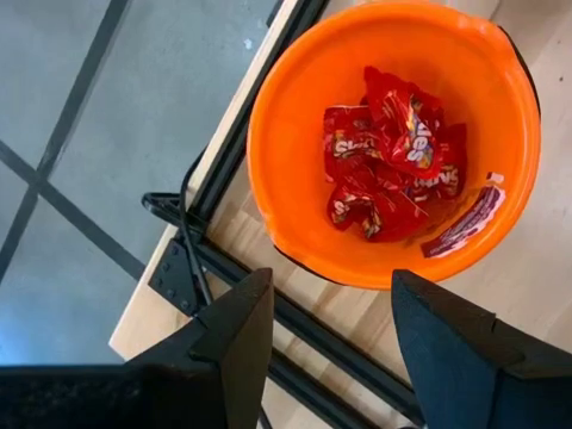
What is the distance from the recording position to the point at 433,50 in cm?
23.8

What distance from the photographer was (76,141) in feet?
5.099

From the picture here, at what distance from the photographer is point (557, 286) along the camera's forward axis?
0.311 meters

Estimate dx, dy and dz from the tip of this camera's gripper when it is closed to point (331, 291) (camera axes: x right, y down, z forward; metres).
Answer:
(0.031, 0.055, 0.267)

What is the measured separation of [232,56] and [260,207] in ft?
3.873

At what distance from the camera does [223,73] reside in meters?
1.310

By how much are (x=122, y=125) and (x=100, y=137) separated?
0.366 ft

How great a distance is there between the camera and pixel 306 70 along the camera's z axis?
0.252 meters

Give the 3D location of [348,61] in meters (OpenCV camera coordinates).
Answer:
(0.042, -0.103, 0.260)

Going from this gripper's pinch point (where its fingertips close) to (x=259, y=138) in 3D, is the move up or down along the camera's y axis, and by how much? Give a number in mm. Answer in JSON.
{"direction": "up", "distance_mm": 69}

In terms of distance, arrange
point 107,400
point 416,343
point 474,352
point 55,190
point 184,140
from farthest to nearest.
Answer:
1. point 55,190
2. point 184,140
3. point 416,343
4. point 474,352
5. point 107,400

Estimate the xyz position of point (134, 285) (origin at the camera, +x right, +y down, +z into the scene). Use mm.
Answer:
(-579, 271, 1488)

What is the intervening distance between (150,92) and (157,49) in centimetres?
15.4

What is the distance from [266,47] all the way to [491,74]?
22.8 cm

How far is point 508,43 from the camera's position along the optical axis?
0.637ft

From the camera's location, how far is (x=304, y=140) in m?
0.287

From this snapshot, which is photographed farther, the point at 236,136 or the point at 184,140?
the point at 184,140

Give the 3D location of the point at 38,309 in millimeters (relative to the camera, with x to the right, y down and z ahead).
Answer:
(-1064, 409, 1682)

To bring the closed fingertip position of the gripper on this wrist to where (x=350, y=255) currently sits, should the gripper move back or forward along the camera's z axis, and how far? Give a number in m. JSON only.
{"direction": "forward", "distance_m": 0.151}

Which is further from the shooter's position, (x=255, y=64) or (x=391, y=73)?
(x=255, y=64)

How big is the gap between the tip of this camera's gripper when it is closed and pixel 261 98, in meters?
0.170

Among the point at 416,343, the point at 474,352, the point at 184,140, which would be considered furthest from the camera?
the point at 184,140

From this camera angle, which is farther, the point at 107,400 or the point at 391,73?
the point at 391,73

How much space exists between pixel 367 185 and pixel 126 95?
140.0cm

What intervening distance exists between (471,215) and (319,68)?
0.450ft

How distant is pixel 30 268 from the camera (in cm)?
168.4

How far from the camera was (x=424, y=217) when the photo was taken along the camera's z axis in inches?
11.70
